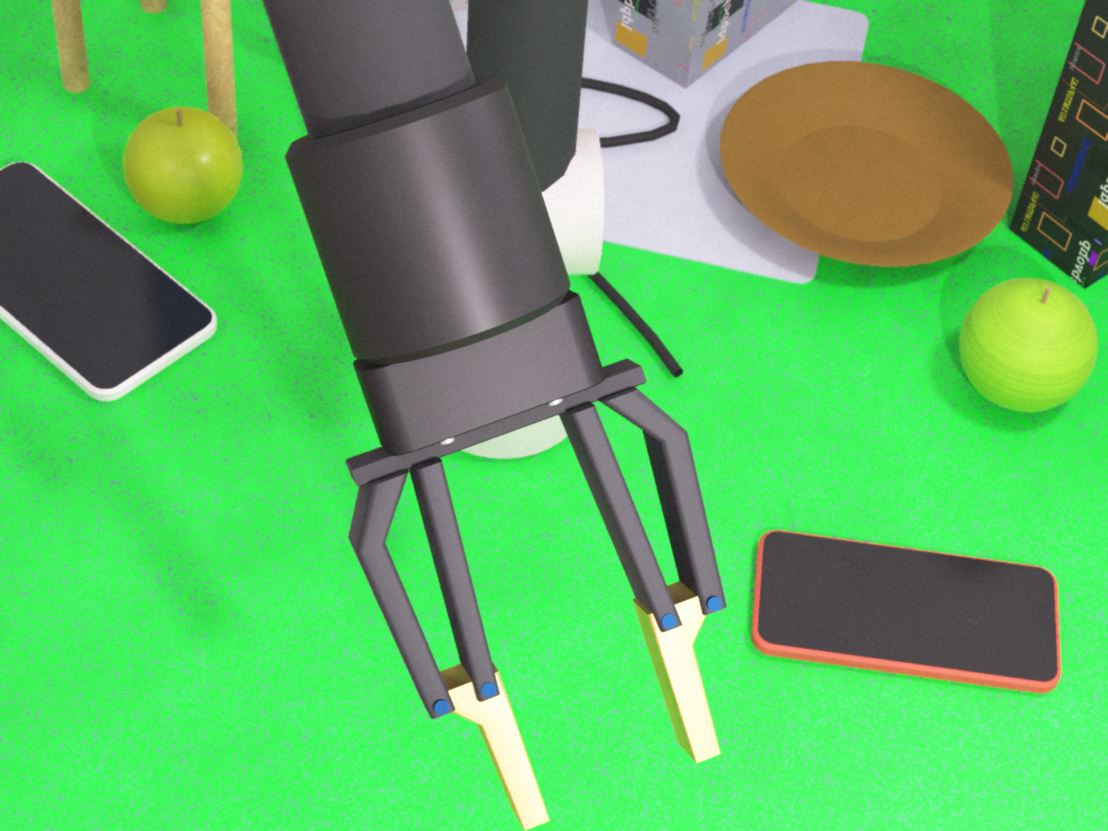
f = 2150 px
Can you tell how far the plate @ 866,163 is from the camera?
1188 millimetres
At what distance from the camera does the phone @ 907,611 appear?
992 millimetres
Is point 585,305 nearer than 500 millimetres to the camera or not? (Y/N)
N
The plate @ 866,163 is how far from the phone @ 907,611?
302 millimetres
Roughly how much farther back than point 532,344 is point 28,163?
511 millimetres
